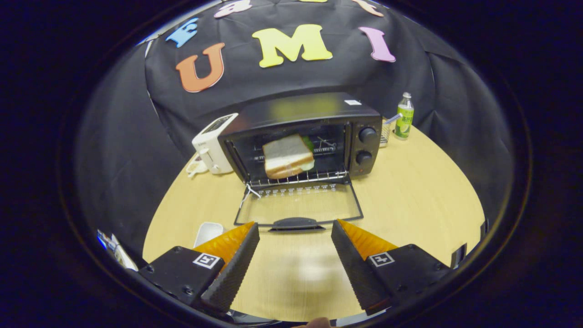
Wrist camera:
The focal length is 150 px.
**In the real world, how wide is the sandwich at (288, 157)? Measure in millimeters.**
Best guess: 107 mm.

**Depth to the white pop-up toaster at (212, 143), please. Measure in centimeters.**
I'd say 36.1 cm.

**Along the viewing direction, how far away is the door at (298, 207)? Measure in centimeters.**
About 31.4 cm from the camera.

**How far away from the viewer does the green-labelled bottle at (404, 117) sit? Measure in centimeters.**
The green-labelled bottle at (404, 117) sits about 36.4 cm away.

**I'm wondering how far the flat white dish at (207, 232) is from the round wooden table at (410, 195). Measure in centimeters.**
49.6 cm

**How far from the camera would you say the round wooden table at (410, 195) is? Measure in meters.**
Estimated at 0.267 m.

